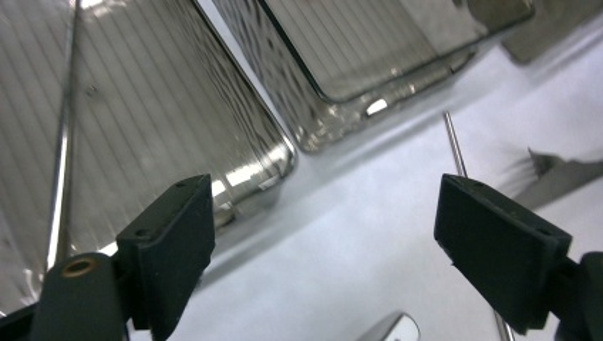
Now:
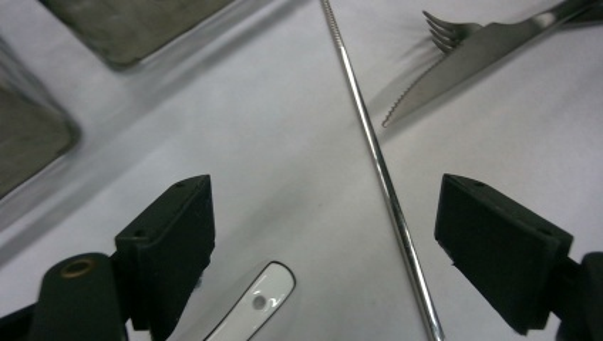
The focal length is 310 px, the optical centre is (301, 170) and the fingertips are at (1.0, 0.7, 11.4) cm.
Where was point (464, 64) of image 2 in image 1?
[553, 187]
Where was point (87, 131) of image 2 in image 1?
[282, 192]
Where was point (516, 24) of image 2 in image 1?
[589, 164]
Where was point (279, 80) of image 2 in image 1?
[414, 176]
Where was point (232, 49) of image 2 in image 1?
[384, 149]
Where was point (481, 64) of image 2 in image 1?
[565, 189]
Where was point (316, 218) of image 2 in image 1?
[435, 285]
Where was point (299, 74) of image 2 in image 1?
[428, 174]
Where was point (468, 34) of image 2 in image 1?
[554, 165]
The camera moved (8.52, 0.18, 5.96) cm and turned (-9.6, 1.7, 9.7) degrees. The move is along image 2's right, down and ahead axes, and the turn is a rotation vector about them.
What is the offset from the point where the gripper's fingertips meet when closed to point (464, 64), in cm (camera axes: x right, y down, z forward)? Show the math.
Match in image 1: (553, 187)
Lens distortion: small
With the camera's turn undone = (553, 187) rotated by (9.6, -1.7, -9.7) degrees = (537, 94)
Shift in x = 537 - 464 = 73 px
Pixels from centre = 537 - 301 = 236 px
Depth = (focal length × move right - pixels from centre × move ahead) / shift = (310 × 8.52 - 236 × 5.96) / 73 = (2641.2 - 1406.56) / 73 = 1234.64 / 73 = 16.9 cm
Right of the camera = (x - centre x) × depth / focal length = (464 - 301) × 16.9 / 310 = 8.9 cm
Down from the camera = (y - centre y) × depth / focal length = (64 - 170) × 16.9 / 310 = -5.8 cm
From the fingertips = (right, down, depth) - fingertips = (8.9, -5.8, 16.9) - (1.0, 0.7, 11.4) = (7.9, -6.5, 5.5) cm
Is that point where the fingertips would close? no
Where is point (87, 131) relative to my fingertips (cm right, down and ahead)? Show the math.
Match in image 1: (282, 192)
Lens distortion: small
With the camera's turn undone = (282, 192) rotated by (9.6, -1.7, -9.7) degrees = (272, 144)
Shift in x = 272 - 87 = 185 px
Pixels from centre = 272 - 301 = -29 px
Depth = (focal length × move right - pixels from centre × move ahead) / shift = (310 × 8.52 - (-29) × 5.96) / 185 = (2641.2 - (-172.84)) / 185 = 2814.04 / 185 = 15.2 cm
Right of the camera = (x - centre x) × depth / focal length = (87 - 301) × 15.2 / 310 = -10.5 cm
Down from the camera = (y - centre y) × depth / focal length = (131 - 170) × 15.2 / 310 = -1.9 cm
From the fingertips = (right, down, depth) - fingertips = (-10.5, -1.9, 15.2) - (1.0, 0.7, 11.4) = (-11.5, -2.6, 3.8) cm
Is that point where the fingertips would close? no
